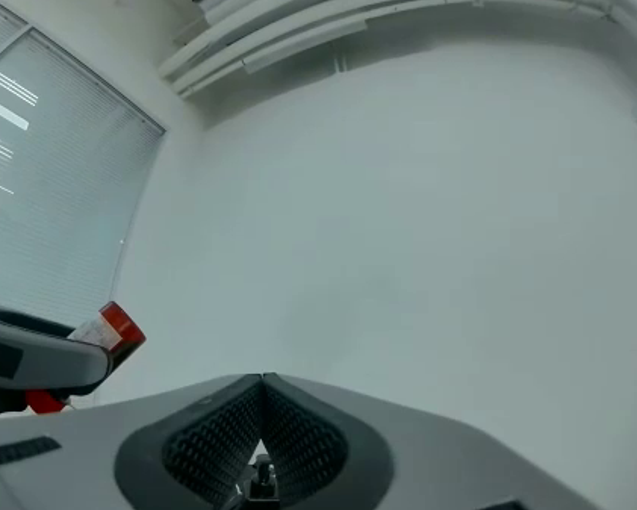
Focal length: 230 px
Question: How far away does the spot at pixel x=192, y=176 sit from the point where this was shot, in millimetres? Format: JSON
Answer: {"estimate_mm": 1368}

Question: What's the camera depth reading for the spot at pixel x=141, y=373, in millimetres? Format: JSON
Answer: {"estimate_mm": 894}

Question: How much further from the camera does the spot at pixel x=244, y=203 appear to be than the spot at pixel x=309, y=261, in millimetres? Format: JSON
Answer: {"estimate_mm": 227}

